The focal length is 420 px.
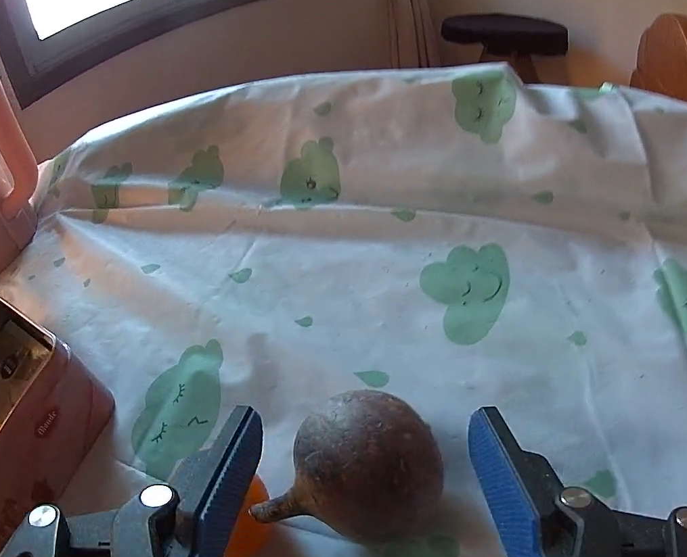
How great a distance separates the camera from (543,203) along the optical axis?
220mm

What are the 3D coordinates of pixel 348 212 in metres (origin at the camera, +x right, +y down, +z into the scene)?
(0.003, -0.039, 0.245)

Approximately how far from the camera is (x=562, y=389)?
5.69 inches

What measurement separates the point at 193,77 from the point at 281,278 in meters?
1.27

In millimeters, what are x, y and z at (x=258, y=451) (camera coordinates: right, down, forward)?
(-24, 49, 109)

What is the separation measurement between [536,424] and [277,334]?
119mm

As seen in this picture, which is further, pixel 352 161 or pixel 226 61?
pixel 226 61

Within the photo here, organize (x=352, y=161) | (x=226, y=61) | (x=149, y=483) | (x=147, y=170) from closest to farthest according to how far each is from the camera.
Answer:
(x=149, y=483)
(x=352, y=161)
(x=147, y=170)
(x=226, y=61)

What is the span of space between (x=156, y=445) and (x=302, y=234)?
0.469 ft

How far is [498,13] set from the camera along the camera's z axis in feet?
5.90

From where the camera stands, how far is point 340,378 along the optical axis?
16.8cm

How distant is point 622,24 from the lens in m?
1.44

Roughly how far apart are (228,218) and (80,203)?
0.618 feet

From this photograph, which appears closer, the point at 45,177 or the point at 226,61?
the point at 45,177

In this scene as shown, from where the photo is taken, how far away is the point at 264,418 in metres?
0.16

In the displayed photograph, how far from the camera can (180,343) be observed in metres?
0.20

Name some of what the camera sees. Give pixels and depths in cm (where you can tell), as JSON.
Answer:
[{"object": "small orange fruit", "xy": [246, 526]}, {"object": "tablecloth", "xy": [493, 245], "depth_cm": 21.2}, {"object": "brown stemmed fruit", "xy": [369, 465], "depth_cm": 10.1}]

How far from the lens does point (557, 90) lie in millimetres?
240
